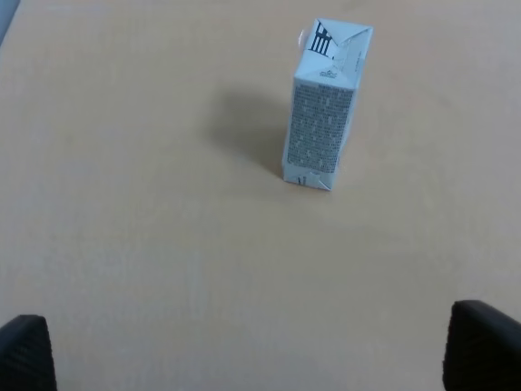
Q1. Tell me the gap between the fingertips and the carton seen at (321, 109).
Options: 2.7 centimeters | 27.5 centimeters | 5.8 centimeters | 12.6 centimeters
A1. 27.5 centimeters

